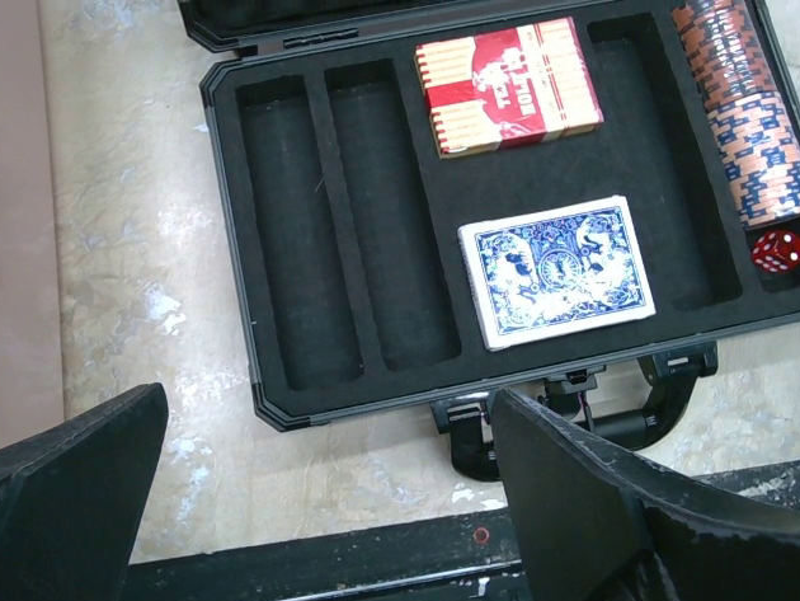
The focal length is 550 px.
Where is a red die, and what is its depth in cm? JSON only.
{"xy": [780, 247], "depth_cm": 30.3}
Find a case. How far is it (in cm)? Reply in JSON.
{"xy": [349, 203], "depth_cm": 31.8}
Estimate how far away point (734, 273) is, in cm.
29.5
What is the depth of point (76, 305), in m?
0.34
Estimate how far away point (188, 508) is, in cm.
32.4
